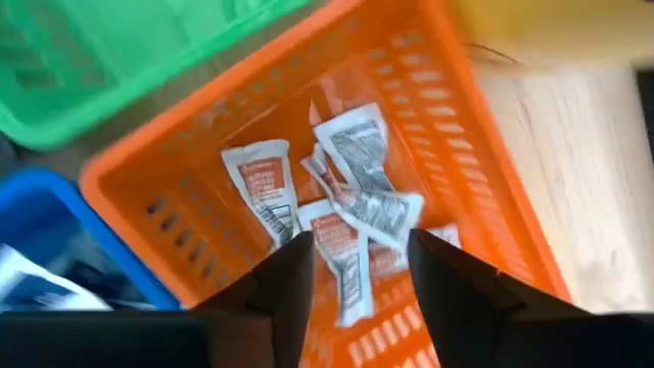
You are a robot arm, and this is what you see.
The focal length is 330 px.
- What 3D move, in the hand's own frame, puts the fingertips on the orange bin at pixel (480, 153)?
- Right: 1.6 inches, up: 1.0 inches, forward: 0.6 inches
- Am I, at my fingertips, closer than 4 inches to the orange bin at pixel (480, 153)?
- Yes
